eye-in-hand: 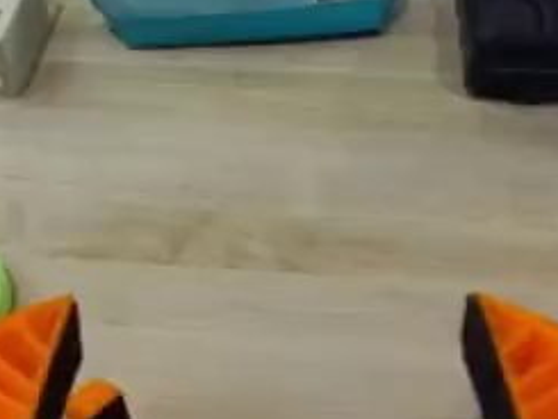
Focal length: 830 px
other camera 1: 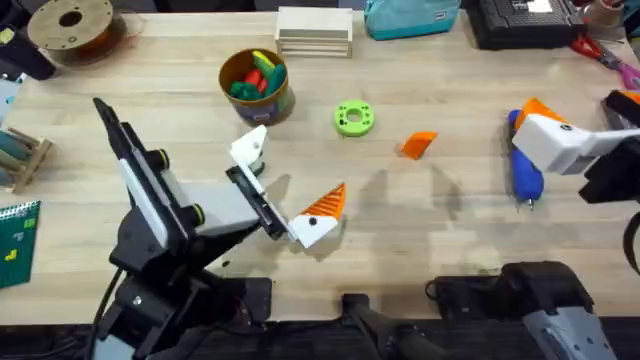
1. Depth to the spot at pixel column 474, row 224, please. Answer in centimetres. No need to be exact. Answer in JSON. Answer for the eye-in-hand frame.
{"result_cm": 54}
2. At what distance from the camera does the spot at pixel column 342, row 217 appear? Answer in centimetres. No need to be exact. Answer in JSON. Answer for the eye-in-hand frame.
{"result_cm": 55}
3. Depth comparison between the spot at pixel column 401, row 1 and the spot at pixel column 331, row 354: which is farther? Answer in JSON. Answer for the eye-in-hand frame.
{"result": "spot at pixel column 401, row 1"}
